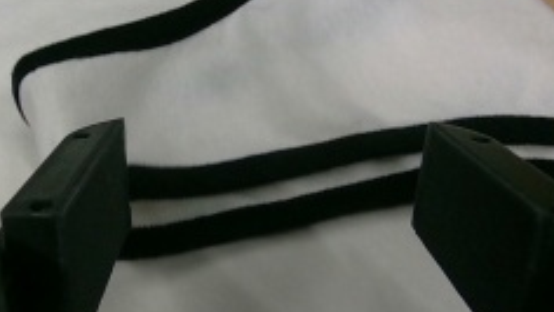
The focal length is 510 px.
Prompt: The surface at x=146, y=31 closer than 30 centimetres to the lens?
Response: yes

Prompt: The surface at x=92, y=308 closer than 12 centimetres to the lens?
Response: yes

Prompt: The surface at x=456, y=186 closer than 20 centimetres to the lens?
Response: yes

